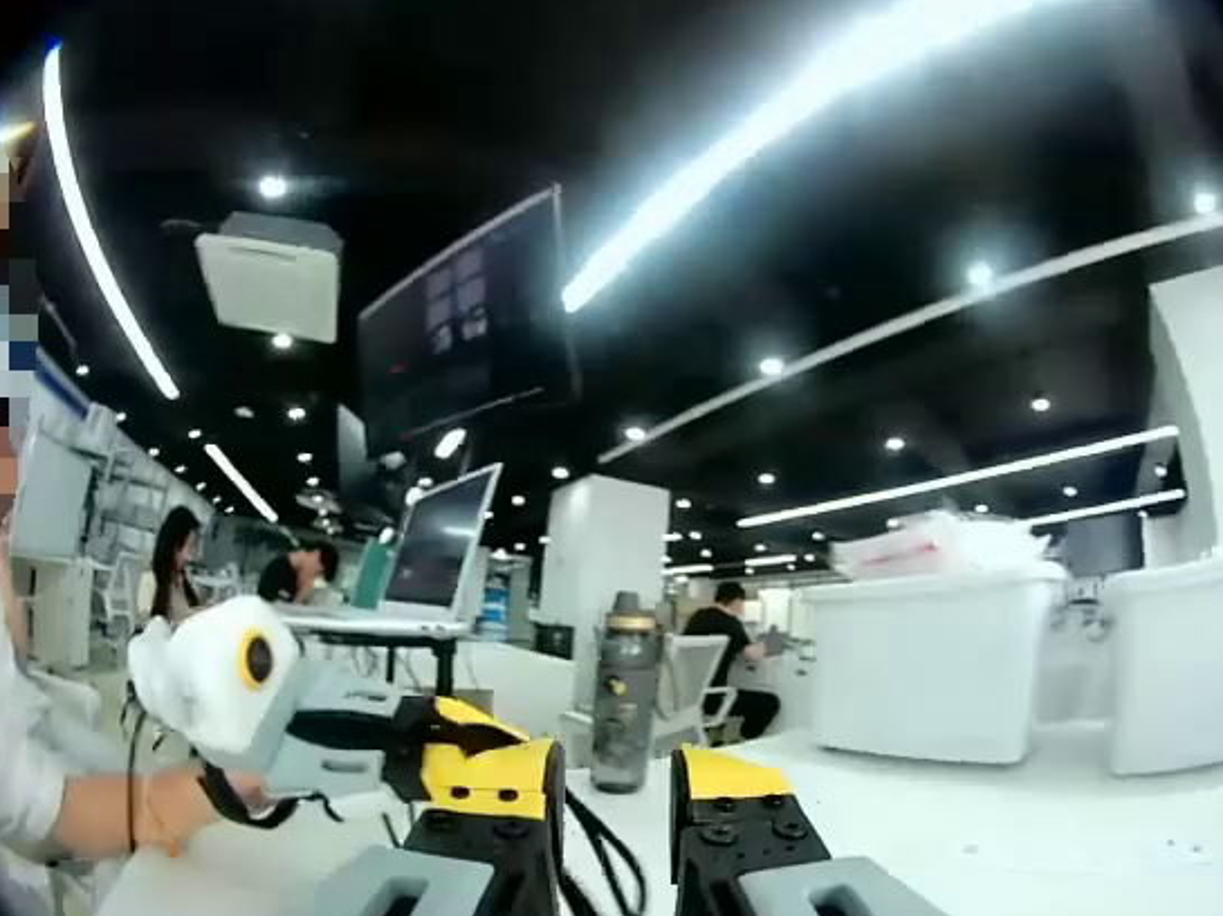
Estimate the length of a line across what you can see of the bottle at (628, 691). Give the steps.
True span ≈ 7.2 cm
Edge pixels: (596, 689), (656, 694)
Apparent span = √((656 − 596)² + (694 − 689)²) = 60 px
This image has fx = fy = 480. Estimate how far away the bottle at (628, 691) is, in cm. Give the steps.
Depth = focal length × true span / apparent span = 480 × 7.2 / 60 = 57.6 cm
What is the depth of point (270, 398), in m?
3.644
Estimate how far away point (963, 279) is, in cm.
211.3
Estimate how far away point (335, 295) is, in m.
2.131
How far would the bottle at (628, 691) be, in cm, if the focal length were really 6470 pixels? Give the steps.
Depth = focal length × true span / apparent span = 6470 × 7.2 / 60 = 776.4 cm
